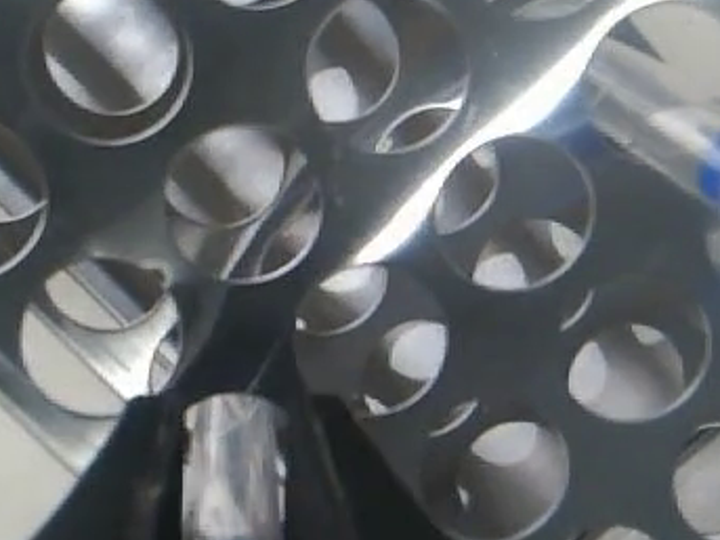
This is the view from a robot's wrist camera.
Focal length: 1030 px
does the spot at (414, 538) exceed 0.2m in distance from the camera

No

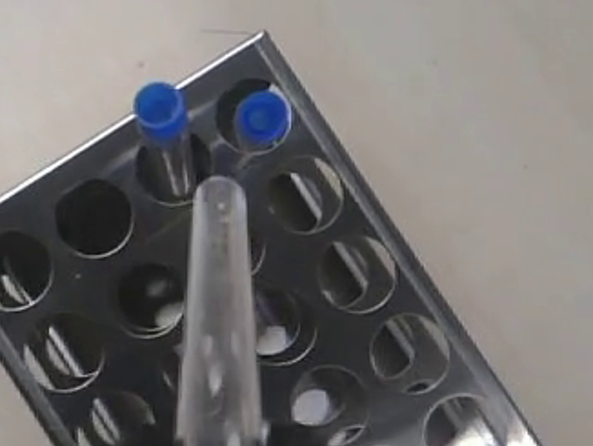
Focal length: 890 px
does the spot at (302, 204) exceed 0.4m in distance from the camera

No

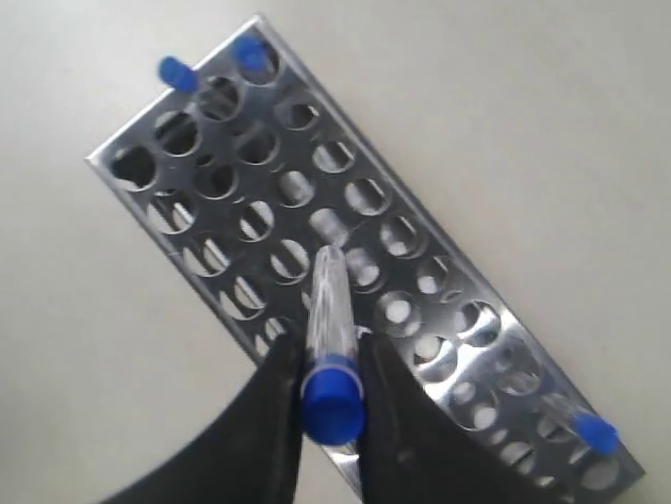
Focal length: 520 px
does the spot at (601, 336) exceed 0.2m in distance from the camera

Yes

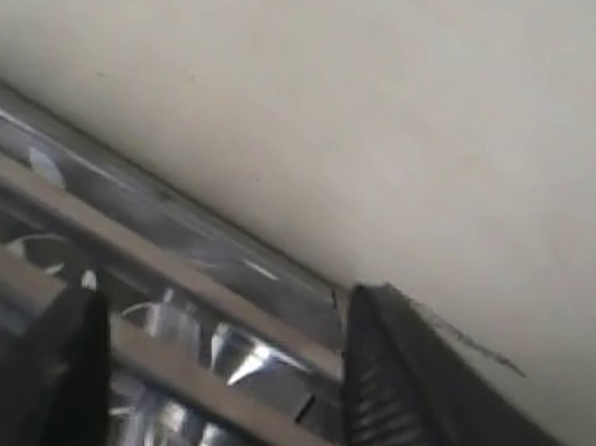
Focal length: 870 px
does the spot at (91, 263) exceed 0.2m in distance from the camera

No

